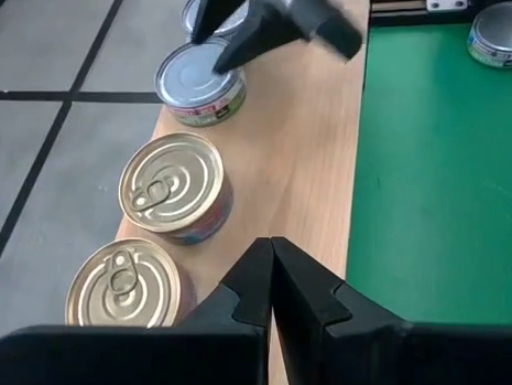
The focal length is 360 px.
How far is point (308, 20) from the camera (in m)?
0.209
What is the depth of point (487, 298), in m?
0.350
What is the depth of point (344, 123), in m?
0.306
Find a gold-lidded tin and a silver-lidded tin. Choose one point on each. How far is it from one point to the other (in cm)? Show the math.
Gold-lidded tin: at (174, 183), depth ≈ 26.9 cm
Silver-lidded tin: at (203, 96), depth ≈ 30.6 cm
Gap in the image plane ≈ 7.8 cm
Depth gap = 30.6 − 26.9 = 3.7 cm
Total distance = √(gap in the image plane² + depth gap²) = √(7.8² + 3.7²) = 8.6 cm
